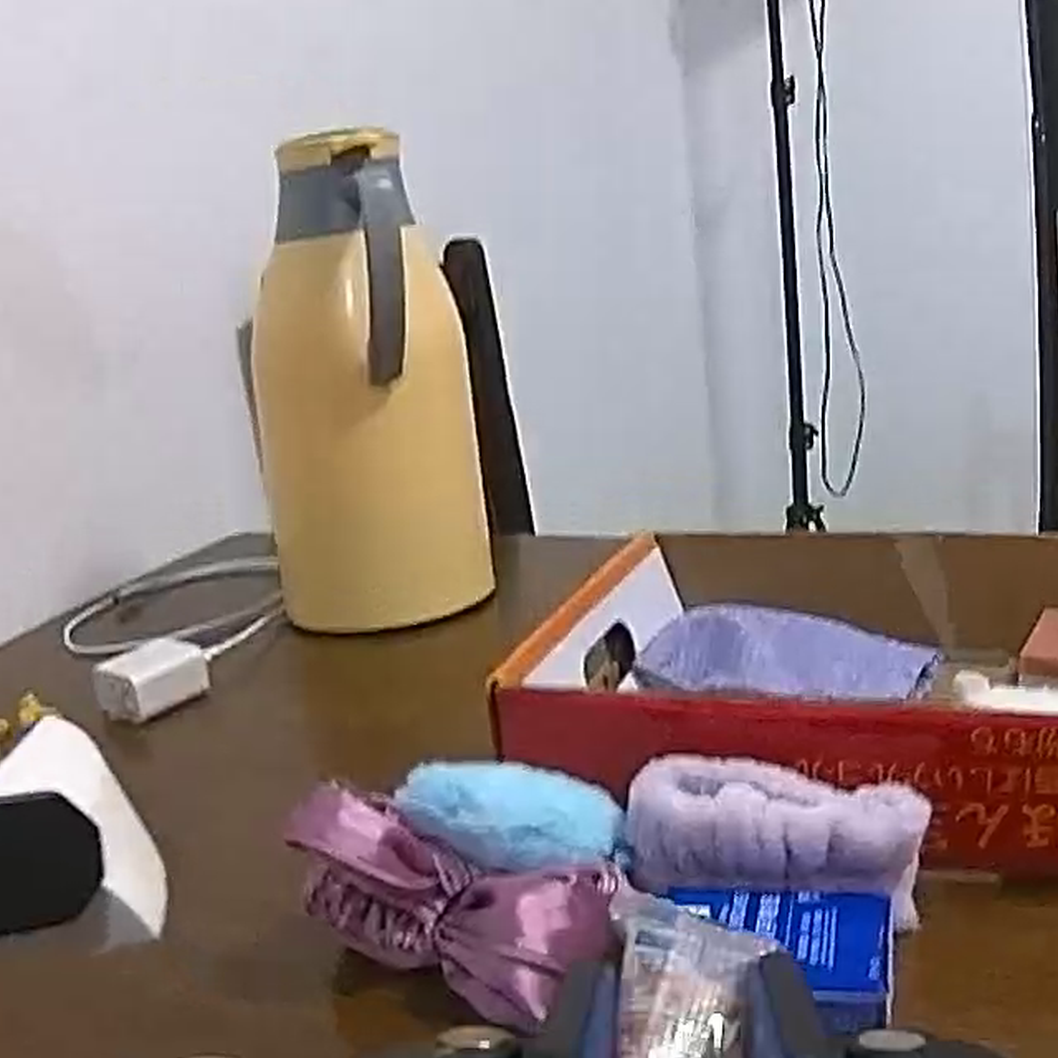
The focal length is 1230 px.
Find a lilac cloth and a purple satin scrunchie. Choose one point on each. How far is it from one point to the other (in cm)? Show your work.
Lilac cloth: at (781, 652), depth ≈ 58.7 cm
Purple satin scrunchie: at (442, 903), depth ≈ 40.0 cm
Gap in the image plane ≈ 15.6 cm
Depth gap = 58.7 - 40.0 = 18.7 cm
Distance = sqrt(gap in the image plane^2 + depth gap^2) = sqrt(15.6^2 + 18.7^2) = 24.4 cm
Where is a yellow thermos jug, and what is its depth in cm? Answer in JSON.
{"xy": [369, 387], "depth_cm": 69.4}
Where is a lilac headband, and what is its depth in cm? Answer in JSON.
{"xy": [772, 817], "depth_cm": 39.4}
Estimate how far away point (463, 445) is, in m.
0.756
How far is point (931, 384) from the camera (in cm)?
205.3
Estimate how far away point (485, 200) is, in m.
1.427
